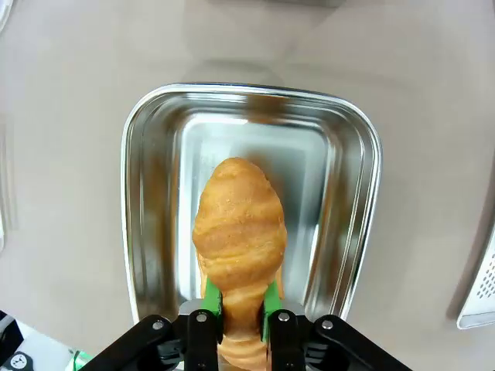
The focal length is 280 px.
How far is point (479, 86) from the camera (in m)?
0.147
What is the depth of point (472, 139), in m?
0.159
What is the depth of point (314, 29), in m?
0.154
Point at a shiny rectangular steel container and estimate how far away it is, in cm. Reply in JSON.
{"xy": [313, 143], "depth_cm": 16.8}
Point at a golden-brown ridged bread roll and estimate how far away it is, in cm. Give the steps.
Location: (240, 233)
Opposite edges: (198, 260), (280, 266)
Span in the image = sqrt((280 - 198)**2 + (266 - 260)**2) = 82 px
True span ~ 3.7 cm
Distance from the camera = focal length * true span / span in the image = 280 * 3.7 / 82 = 12.6 cm
